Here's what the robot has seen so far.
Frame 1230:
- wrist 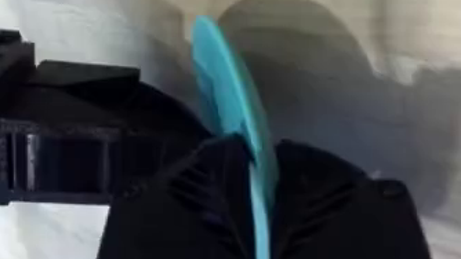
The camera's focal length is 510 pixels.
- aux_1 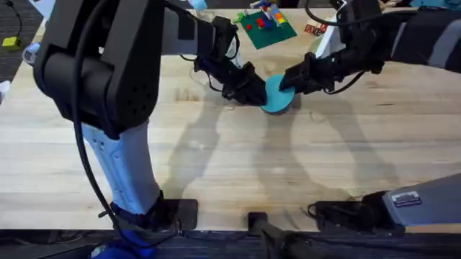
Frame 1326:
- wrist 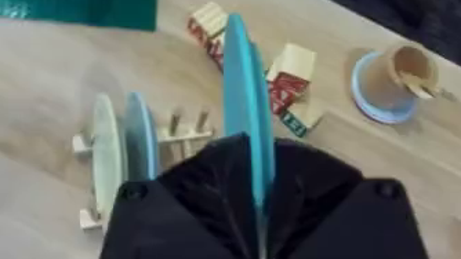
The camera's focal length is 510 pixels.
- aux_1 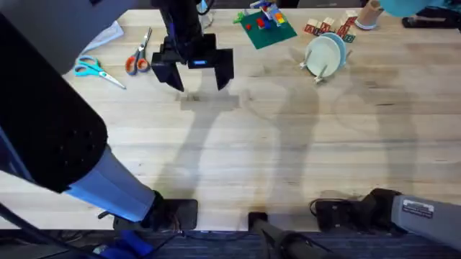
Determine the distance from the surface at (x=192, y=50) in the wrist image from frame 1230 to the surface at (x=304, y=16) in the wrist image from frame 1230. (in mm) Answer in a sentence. In the real scene, the surface at (x=192, y=50) in the wrist image from frame 1230 and the surface at (x=304, y=16) in the wrist image from frame 1230 are separated by 57 mm, point to point.
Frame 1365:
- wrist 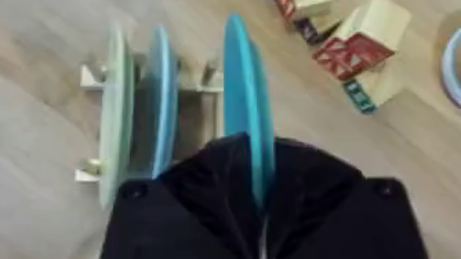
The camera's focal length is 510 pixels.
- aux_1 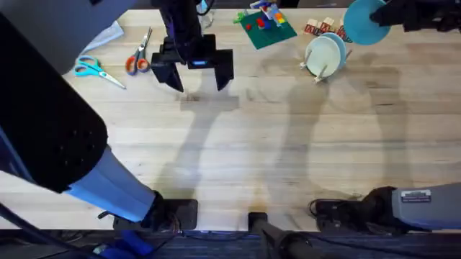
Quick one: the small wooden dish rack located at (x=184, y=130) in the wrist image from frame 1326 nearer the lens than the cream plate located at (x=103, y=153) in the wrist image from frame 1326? no
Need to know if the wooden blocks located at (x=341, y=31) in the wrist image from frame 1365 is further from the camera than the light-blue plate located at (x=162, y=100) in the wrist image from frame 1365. yes
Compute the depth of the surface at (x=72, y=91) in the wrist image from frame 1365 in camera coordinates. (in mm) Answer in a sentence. The surface at (x=72, y=91) in the wrist image from frame 1365 is at a depth of 378 mm.
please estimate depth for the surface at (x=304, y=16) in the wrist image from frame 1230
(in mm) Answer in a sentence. The camera's distance to the surface at (x=304, y=16) in the wrist image from frame 1230 comes out to 215 mm.
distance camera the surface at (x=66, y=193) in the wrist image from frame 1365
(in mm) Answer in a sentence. The surface at (x=66, y=193) in the wrist image from frame 1365 lies at roughly 369 mm from the camera.
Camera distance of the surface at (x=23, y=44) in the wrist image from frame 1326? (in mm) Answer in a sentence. The estimated depth of the surface at (x=23, y=44) in the wrist image from frame 1326 from the camera is 493 mm.
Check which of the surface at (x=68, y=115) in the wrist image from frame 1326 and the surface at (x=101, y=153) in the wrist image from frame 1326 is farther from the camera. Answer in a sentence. When the surface at (x=68, y=115) in the wrist image from frame 1326 and the surface at (x=101, y=153) in the wrist image from frame 1326 are compared by camera distance, the farther is the surface at (x=68, y=115) in the wrist image from frame 1326.
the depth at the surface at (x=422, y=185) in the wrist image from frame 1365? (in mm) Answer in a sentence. The z-distance from the camera to the surface at (x=422, y=185) in the wrist image from frame 1365 is 408 mm.
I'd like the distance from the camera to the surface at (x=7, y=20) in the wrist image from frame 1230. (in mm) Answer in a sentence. In camera coordinates, the surface at (x=7, y=20) in the wrist image from frame 1230 has a depth of 358 mm.
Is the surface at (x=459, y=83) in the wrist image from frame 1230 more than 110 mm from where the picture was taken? yes
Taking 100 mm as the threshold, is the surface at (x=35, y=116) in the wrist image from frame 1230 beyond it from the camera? yes
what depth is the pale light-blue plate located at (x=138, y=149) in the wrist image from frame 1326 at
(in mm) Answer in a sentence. Looking through the camera, the pale light-blue plate located at (x=138, y=149) in the wrist image from frame 1326 is about 393 mm away.
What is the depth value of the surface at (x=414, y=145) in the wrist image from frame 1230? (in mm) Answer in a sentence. The depth at the surface at (x=414, y=145) in the wrist image from frame 1230 is 208 mm.
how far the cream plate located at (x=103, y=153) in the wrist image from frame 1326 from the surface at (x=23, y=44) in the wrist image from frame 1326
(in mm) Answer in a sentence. Between the cream plate located at (x=103, y=153) in the wrist image from frame 1326 and the surface at (x=23, y=44) in the wrist image from frame 1326, the distance is 165 mm.
